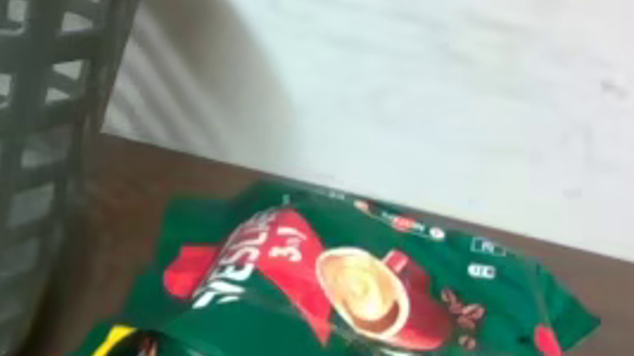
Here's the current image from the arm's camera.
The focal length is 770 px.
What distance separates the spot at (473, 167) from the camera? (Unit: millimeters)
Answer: 656
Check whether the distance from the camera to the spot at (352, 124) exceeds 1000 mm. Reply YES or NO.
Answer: NO
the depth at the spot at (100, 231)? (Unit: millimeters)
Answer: 478
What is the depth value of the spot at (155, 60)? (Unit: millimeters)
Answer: 599
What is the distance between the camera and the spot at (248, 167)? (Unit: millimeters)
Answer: 641
